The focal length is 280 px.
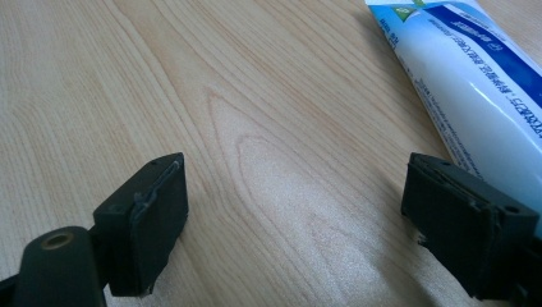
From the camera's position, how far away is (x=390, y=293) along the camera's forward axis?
0.290 feet

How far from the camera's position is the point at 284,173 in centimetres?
10.9

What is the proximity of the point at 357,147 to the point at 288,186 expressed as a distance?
0.033 meters

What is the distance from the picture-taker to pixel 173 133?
0.119 meters

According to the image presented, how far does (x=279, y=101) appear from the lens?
0.126 metres

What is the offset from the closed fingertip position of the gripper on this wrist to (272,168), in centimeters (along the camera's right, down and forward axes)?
(-0.8, -0.1, -0.2)

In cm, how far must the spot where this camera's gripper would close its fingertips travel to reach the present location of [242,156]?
2.1

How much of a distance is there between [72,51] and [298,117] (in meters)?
0.124

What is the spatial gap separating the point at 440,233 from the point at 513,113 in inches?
1.95

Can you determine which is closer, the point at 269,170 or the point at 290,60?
the point at 269,170

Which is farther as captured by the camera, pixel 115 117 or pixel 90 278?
pixel 115 117

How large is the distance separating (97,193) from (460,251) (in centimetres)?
11.9

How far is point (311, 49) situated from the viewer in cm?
14.3

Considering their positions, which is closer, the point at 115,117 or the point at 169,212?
the point at 169,212

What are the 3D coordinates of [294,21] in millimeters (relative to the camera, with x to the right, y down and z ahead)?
(13, -73, 154)

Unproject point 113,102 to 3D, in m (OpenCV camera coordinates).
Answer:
(-0.073, -0.023, 0.127)

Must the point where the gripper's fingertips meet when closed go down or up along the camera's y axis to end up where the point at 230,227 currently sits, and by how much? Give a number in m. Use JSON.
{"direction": "down", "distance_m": 0.020}

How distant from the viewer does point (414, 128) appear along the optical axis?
0.390 ft

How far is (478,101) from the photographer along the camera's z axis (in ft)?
0.312

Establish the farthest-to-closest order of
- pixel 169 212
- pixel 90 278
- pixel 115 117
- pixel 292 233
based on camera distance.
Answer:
1. pixel 115 117
2. pixel 292 233
3. pixel 169 212
4. pixel 90 278

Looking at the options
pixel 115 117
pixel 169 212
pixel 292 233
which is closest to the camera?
pixel 169 212

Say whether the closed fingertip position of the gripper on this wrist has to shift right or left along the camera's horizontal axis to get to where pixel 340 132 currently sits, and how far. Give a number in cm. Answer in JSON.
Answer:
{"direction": "right", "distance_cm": 2.1}

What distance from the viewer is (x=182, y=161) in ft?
0.284

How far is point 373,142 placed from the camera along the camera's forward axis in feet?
0.379

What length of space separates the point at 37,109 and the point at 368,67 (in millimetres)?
157

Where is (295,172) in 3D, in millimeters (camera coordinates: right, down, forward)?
(10, 7, 110)
